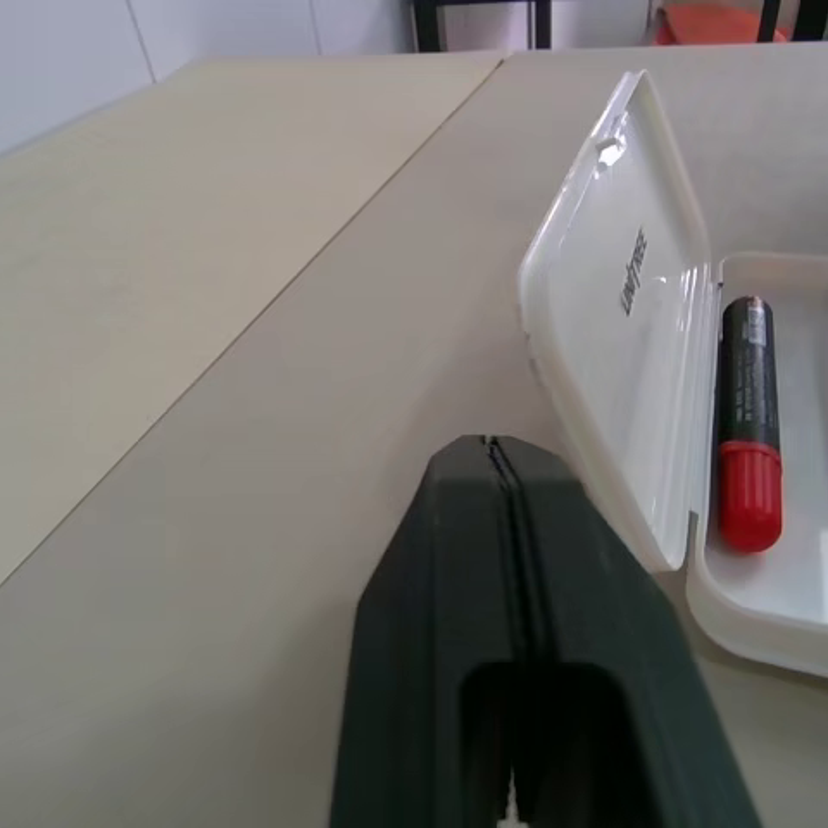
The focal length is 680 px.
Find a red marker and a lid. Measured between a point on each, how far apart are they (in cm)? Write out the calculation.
Red marker: pixel (749, 461), depth ≈ 19.3 cm
Lid: pixel (620, 285), depth ≈ 18.6 cm
Difference across the image ≈ 6.2 cm
Depth difference = 19.3 − 18.6 = 0.7 cm
Straight-line distance = √(difference across the image² + depth difference²) = √(6.2² + 0.7²) = 6.2 cm
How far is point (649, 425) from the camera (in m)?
0.178
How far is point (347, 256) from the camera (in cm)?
34.2
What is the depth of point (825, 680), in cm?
15.6
